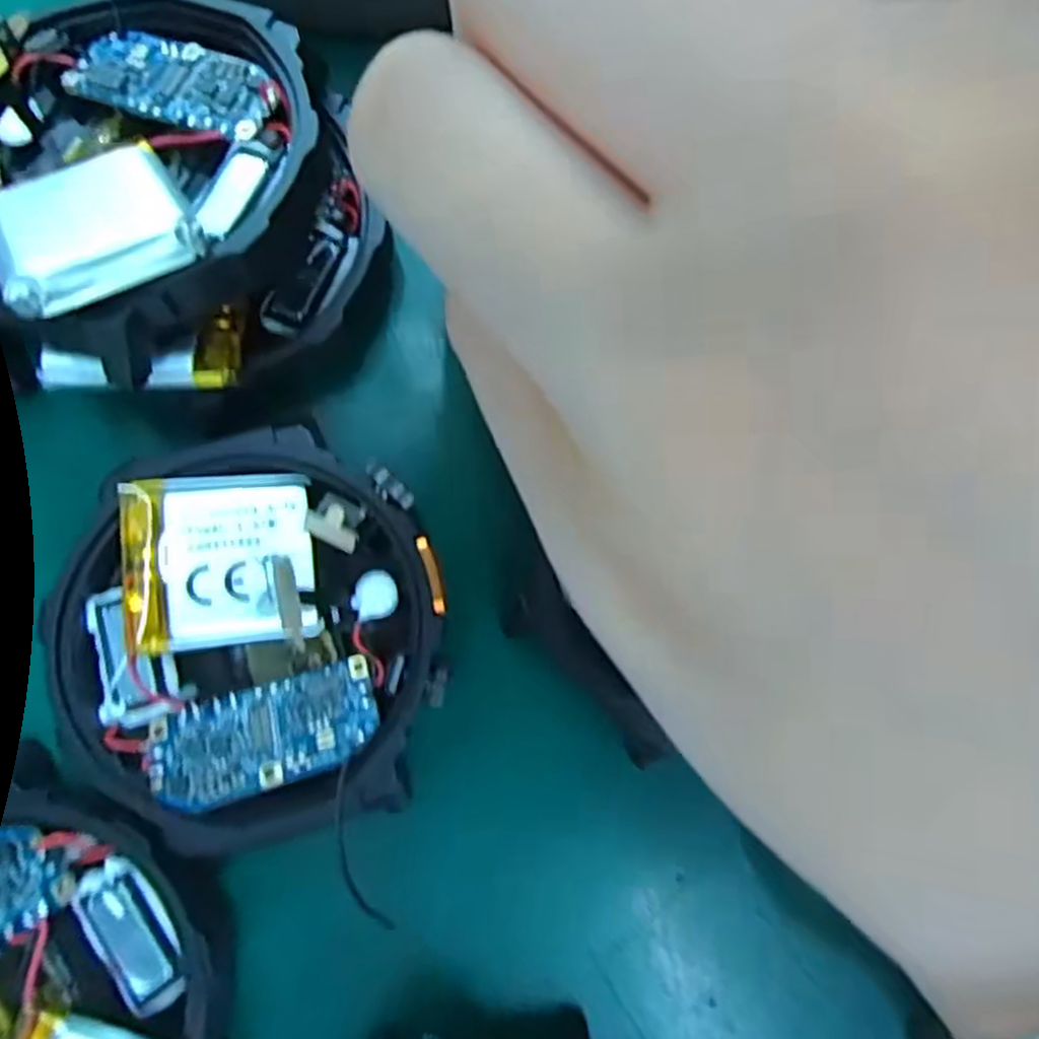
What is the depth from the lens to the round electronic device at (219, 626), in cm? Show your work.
Edges: (243, 433), (243, 850)
Real size across the view ~ 5.2 cm
Size in pixels = 850 - 433 = 417 px
Focal length ~ 720 px
Distance from the camera = focal length * real size / size in pixels = 720 * 5.2 / 417 = 9.0 cm
